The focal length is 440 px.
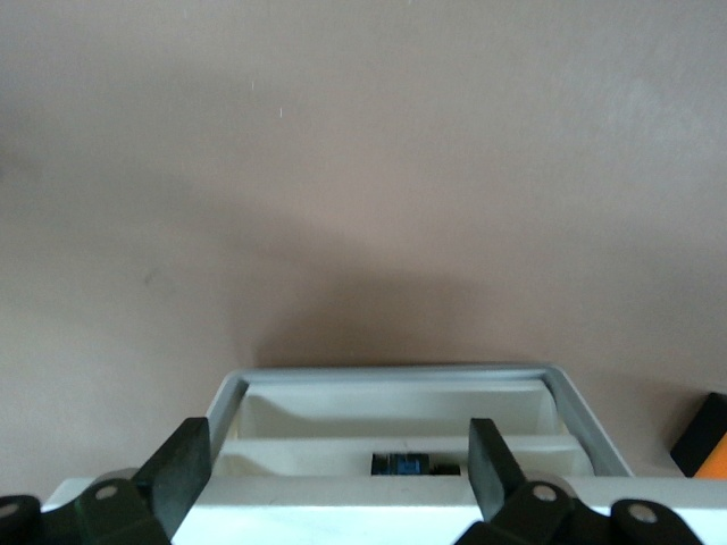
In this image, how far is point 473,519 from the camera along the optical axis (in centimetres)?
17.9

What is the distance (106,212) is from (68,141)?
0.06 metres

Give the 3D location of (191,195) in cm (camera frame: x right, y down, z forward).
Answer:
(-13.3, -6.2, 33.2)

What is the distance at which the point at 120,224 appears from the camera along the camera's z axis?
1.131ft

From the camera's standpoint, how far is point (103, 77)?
302 millimetres

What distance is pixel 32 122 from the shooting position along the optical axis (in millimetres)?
317

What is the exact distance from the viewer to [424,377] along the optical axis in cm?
36.5

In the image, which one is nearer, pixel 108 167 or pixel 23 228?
pixel 108 167

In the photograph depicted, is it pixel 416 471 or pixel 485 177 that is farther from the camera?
pixel 485 177

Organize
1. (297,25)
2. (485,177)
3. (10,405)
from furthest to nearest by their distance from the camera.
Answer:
(10,405) > (485,177) > (297,25)

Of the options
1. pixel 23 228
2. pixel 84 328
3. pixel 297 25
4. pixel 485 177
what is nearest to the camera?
pixel 297 25

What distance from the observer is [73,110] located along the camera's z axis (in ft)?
1.02

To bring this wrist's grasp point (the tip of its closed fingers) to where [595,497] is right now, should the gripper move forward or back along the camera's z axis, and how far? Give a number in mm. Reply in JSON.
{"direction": "forward", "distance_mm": 20}

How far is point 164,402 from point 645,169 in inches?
17.56

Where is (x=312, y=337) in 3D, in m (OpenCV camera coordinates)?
(-0.046, 0.052, 0.376)

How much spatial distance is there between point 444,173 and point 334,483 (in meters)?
0.22

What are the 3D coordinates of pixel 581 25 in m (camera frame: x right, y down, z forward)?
(0.134, -0.158, 0.273)

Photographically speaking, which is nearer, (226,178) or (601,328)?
(226,178)

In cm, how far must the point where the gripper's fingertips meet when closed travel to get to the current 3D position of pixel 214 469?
17.3

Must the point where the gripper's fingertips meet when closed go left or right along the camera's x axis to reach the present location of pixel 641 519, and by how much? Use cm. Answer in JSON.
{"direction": "right", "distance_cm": 6.8}

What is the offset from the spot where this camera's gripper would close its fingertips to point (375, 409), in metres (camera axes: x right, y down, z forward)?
(0.017, 0.048, 0.203)

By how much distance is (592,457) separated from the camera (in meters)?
0.29

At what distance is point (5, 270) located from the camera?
0.37 m

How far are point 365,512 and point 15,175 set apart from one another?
356mm

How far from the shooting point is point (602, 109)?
29.2cm

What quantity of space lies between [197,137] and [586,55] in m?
0.27

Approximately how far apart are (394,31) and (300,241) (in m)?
0.16
